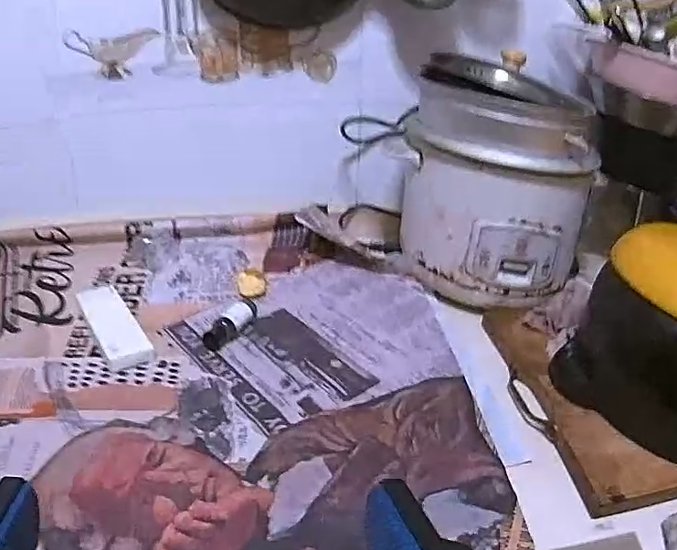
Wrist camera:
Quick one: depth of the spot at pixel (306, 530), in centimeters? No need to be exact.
That's 39 centimeters.
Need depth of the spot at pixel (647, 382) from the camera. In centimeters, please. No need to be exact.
The camera is 46 centimeters from the spot at pixel (647, 382).
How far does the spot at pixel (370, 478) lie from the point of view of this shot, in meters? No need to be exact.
The camera is 0.44 meters from the spot at pixel (370, 478).
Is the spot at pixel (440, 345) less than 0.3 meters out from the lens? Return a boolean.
False
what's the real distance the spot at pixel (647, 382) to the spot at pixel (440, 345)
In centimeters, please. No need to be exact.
The distance is about 24 centimeters.
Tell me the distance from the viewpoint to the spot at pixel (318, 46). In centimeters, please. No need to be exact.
I'd say 73 centimeters.
